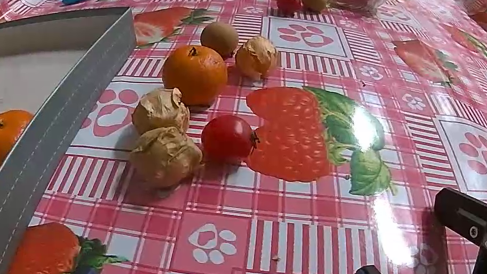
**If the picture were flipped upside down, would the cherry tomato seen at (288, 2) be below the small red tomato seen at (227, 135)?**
yes

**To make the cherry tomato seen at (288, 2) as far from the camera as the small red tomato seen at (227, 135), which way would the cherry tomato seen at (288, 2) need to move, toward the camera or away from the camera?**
toward the camera

